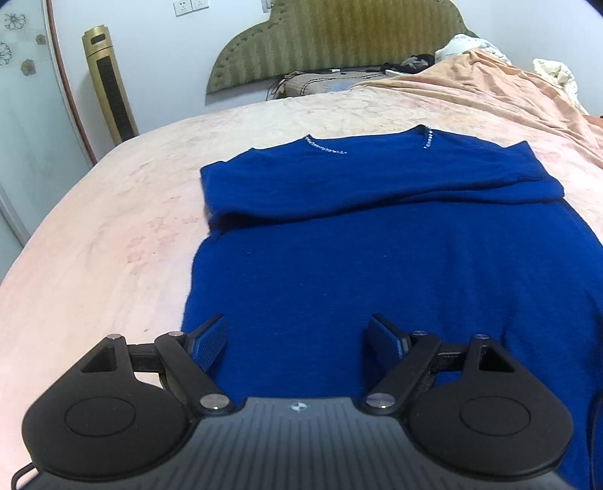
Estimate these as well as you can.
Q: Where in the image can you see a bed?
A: 113,226
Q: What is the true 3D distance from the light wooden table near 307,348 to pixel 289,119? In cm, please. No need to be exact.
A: no light wooden table in this image
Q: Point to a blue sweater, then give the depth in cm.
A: 377,245, 22 cm
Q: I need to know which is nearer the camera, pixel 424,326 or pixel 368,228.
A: pixel 424,326
